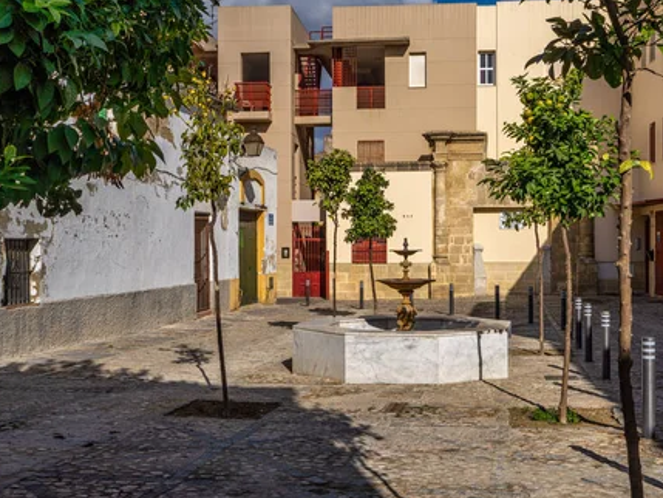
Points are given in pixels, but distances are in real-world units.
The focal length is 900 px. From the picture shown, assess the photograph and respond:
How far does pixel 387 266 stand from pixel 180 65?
25803mm

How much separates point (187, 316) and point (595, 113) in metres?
18.4

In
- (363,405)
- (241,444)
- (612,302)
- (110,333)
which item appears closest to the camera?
(241,444)

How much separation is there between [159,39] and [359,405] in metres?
6.04

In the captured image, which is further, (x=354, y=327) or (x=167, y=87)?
(x=354, y=327)

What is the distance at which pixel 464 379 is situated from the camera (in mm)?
11407

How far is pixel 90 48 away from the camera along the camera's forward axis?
361 centimetres

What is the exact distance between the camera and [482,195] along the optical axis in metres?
30.6

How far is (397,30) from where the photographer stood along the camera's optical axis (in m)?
33.9

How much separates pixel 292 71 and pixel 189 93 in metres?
25.0

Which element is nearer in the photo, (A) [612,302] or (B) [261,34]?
(A) [612,302]

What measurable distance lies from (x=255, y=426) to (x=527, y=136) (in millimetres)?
5083

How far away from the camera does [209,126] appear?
10177mm

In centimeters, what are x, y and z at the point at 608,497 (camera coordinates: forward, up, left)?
(619, -171, -191)

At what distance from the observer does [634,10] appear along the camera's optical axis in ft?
13.7

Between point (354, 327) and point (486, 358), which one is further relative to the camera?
point (354, 327)

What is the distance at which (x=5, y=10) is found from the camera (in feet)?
10.6

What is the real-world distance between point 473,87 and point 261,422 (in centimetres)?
2625

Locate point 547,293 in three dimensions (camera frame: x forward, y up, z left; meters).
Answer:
(30.63, -1.50, -7.37)

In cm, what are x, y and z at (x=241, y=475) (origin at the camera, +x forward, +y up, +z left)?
(689, -172, 68)

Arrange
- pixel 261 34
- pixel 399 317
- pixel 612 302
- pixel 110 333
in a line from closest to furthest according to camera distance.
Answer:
pixel 399 317
pixel 110 333
pixel 612 302
pixel 261 34

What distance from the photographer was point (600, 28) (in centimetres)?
400

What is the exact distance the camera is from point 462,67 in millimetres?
33300
